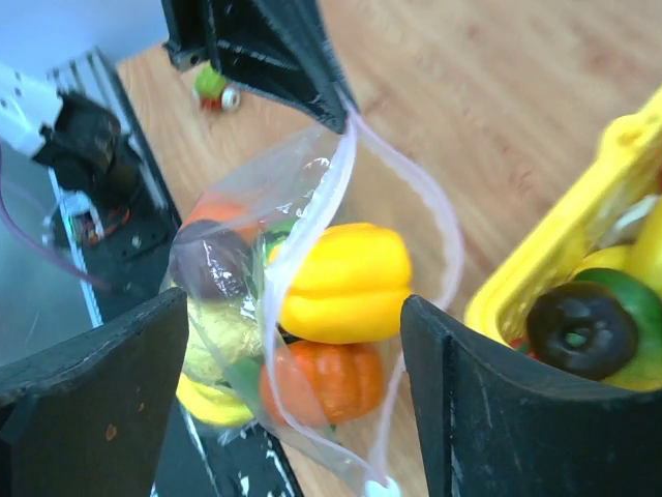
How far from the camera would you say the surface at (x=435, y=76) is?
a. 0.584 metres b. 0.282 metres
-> a. 0.584 metres
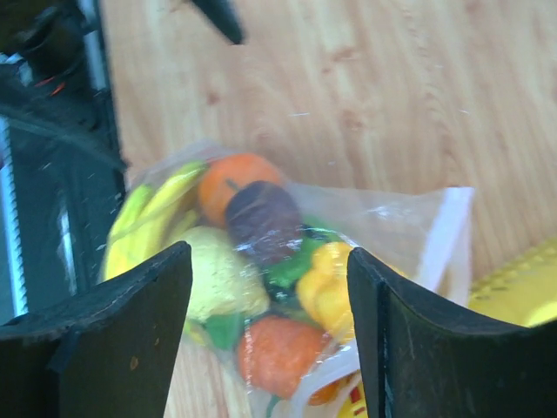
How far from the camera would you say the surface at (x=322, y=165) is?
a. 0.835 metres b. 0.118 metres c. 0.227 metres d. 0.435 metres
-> d. 0.435 metres
